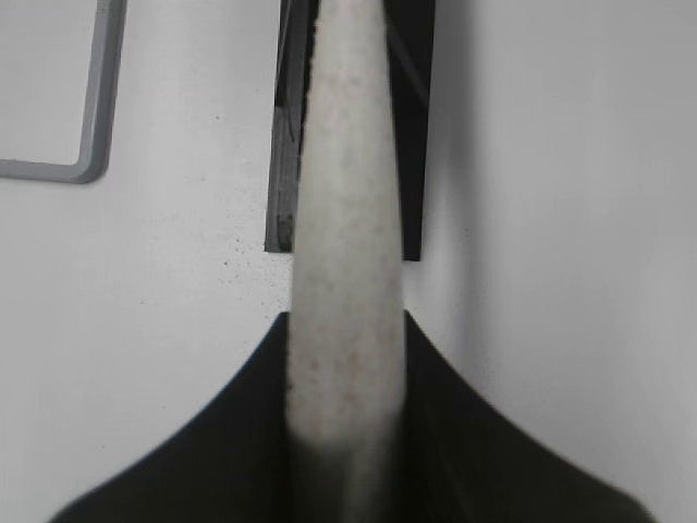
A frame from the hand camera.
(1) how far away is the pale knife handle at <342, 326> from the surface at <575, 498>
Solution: around 3.6 centimetres
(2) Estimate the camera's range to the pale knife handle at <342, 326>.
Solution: around 7.9 centimetres
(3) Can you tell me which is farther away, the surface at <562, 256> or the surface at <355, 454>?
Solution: the surface at <562, 256>
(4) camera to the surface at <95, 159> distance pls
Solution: around 27.7 centimetres
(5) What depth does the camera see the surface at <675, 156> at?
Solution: around 26.6 centimetres
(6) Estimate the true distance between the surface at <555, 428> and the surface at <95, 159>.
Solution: around 26.9 centimetres
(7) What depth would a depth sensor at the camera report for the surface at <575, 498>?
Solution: around 5.7 centimetres
